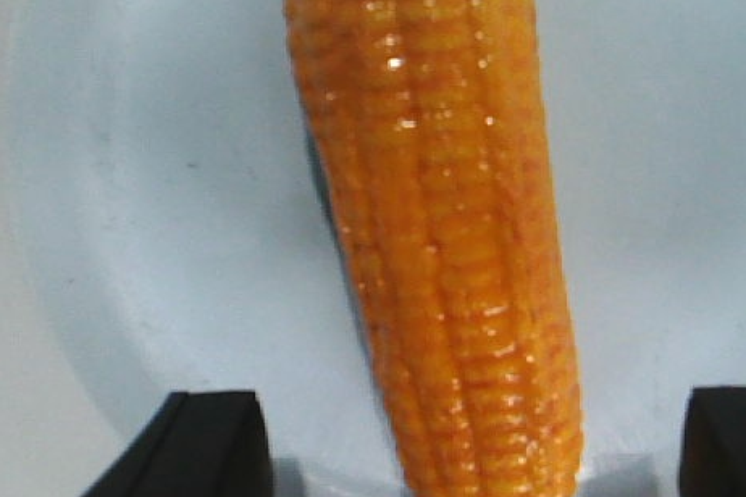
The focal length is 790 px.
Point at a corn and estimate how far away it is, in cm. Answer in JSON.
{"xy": [409, 5], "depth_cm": 12.3}
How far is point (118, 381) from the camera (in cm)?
17.6
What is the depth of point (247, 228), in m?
0.178
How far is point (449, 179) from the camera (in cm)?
13.0
